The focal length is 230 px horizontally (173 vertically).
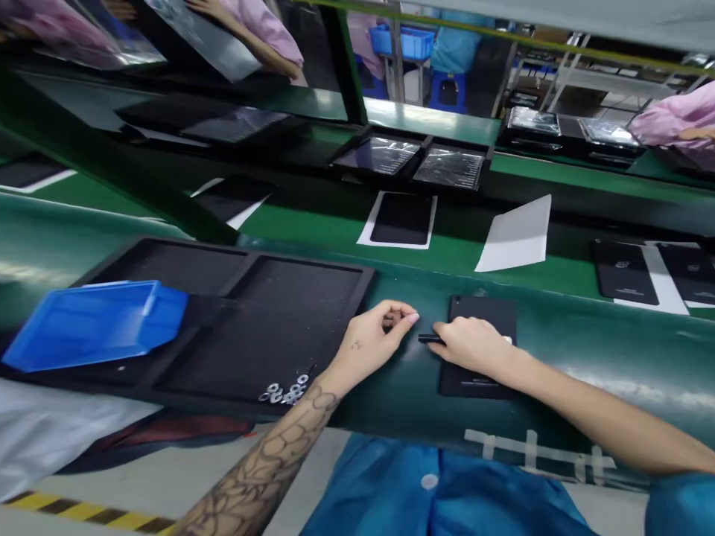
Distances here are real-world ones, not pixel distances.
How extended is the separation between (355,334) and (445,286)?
20.4cm

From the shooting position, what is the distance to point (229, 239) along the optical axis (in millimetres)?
566

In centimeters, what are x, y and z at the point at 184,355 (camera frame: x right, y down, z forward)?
(-23.9, 17.4, 47.4)

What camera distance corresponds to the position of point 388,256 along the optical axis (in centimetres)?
49.7

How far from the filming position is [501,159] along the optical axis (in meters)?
0.62

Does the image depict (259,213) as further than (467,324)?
Yes

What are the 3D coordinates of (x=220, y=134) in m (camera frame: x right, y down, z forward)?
(-0.345, -0.484, 0.819)

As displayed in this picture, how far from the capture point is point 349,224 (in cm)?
58.7

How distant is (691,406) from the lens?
0.22 meters

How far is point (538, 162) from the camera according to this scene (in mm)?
592

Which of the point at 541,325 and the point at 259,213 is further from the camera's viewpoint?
the point at 259,213

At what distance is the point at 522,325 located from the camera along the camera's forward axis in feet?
1.13

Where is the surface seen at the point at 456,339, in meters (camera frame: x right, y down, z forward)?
(0.128, 0.130, 0.292)

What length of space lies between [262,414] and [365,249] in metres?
0.37

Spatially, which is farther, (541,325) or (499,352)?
(541,325)

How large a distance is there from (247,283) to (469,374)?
1.444 feet

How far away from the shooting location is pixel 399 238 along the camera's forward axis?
1.717ft

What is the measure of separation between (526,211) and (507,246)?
0.13m

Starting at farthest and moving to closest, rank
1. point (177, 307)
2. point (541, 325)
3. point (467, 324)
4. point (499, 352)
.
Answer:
point (177, 307)
point (541, 325)
point (467, 324)
point (499, 352)

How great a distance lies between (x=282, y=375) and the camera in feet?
1.38

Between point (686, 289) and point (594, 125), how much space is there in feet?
2.55

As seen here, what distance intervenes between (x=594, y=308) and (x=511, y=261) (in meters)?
0.21

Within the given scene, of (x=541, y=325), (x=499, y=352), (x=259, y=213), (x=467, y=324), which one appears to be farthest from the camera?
(x=259, y=213)
